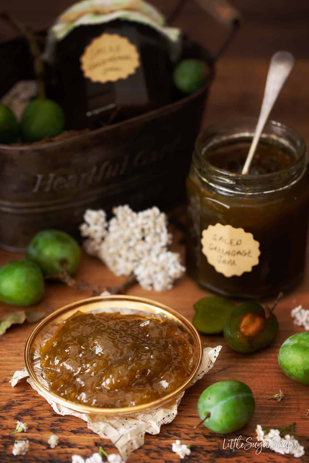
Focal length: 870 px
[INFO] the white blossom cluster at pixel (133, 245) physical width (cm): 5
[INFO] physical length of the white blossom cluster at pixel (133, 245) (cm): 8
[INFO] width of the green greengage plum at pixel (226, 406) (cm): 3
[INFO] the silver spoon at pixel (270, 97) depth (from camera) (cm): 54
